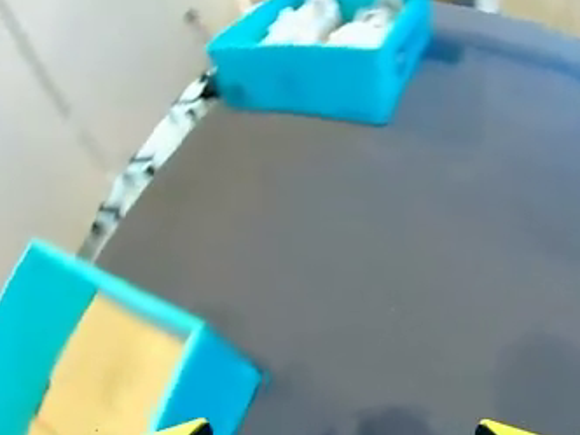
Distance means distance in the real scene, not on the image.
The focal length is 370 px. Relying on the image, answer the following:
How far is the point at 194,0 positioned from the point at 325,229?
2.12 m

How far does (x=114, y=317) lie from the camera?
44.0cm

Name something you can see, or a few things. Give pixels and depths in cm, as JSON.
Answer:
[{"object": "sneakers", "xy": [310, 18], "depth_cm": 66.8}]

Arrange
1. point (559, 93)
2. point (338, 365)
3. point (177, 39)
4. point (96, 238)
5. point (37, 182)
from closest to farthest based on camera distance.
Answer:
point (338, 365), point (559, 93), point (37, 182), point (96, 238), point (177, 39)

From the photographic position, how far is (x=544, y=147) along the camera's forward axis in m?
0.48

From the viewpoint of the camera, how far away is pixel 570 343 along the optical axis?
0.30 m

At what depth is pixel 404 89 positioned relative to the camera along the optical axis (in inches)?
24.39

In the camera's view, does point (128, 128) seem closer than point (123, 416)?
No

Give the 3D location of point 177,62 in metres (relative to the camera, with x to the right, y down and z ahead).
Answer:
(-0.683, -0.937, 1.995)

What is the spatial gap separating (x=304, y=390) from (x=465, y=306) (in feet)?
0.64

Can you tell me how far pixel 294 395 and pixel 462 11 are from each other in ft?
3.38

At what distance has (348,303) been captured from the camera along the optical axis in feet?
1.29

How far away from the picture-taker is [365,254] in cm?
42.5

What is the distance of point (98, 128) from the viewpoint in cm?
157.2

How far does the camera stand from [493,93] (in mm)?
580

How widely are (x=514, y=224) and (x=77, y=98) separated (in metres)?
1.69

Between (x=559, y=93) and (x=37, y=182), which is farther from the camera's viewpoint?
(x=37, y=182)

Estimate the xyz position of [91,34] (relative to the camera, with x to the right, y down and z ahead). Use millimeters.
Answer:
(-923, -874, 1369)
